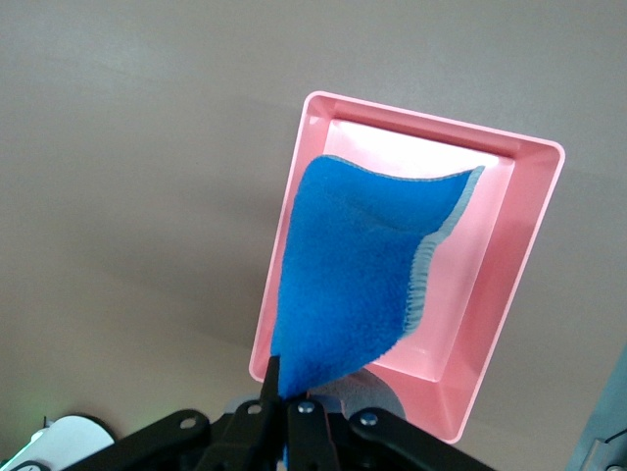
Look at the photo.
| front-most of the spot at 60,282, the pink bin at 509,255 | pink bin at 509,255 |
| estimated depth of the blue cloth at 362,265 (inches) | 5.3 |
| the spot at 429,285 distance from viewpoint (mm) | 477 |
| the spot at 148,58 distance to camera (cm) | 49.6 |
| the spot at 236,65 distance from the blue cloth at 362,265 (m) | 0.426 |
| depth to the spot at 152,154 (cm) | 52.0 |
